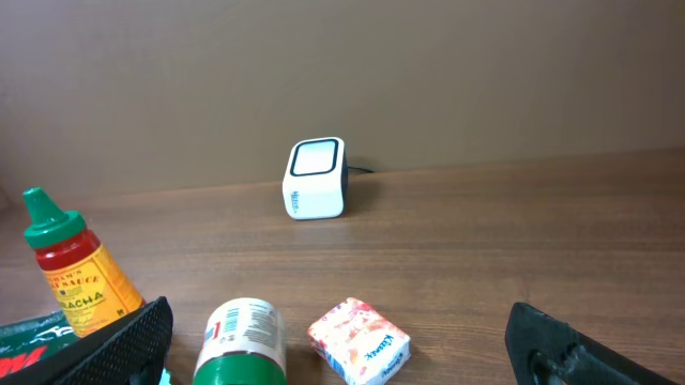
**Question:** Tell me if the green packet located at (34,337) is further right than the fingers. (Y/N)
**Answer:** N

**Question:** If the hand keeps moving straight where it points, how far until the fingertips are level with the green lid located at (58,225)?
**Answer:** Close to 16.8 cm.

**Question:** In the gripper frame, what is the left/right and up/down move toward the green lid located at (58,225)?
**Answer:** In the tool frame, pointing the fingers straight at the green lid located at (58,225) calls for a shift of 22.8 cm to the left and 6.9 cm down.

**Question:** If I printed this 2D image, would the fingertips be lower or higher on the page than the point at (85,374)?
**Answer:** The fingertips are higher in the 2D image.

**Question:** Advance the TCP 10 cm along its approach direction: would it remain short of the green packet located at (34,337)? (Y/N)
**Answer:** Y

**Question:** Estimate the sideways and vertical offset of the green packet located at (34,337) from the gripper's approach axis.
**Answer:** It's 32.3 cm to the left and 22.1 cm down.

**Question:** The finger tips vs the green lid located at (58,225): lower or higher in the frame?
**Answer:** The finger tips are lower in the frame.

